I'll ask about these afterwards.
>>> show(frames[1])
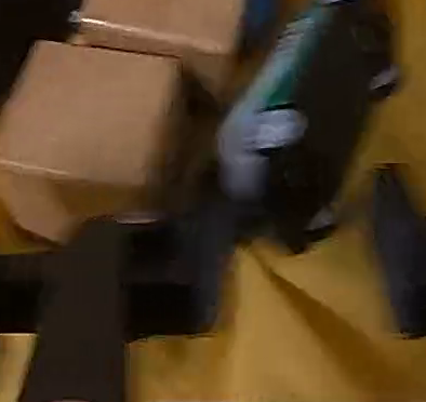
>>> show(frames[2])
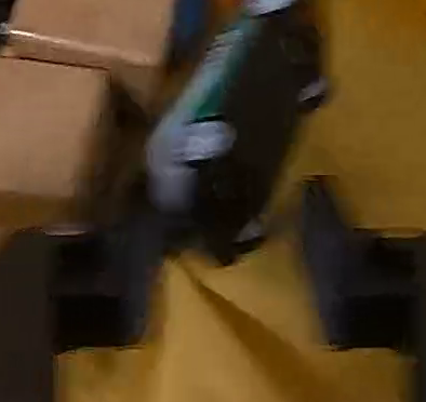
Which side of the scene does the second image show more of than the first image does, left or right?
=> right
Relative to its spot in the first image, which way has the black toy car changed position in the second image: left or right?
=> left
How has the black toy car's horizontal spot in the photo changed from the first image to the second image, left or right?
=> left
